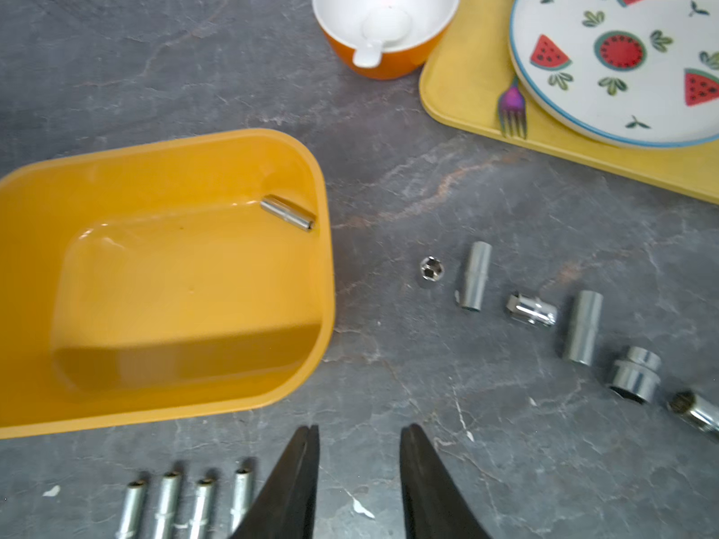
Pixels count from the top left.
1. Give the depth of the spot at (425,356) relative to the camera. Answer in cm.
approx. 22.2 cm
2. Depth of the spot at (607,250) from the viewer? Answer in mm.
approx. 232 mm
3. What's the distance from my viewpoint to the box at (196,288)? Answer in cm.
approx. 24.2 cm
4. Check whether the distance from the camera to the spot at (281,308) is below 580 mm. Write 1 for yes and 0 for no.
1
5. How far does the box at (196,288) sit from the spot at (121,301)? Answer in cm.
approx. 6.3 cm
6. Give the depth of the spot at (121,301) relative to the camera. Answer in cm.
approx. 24.4 cm
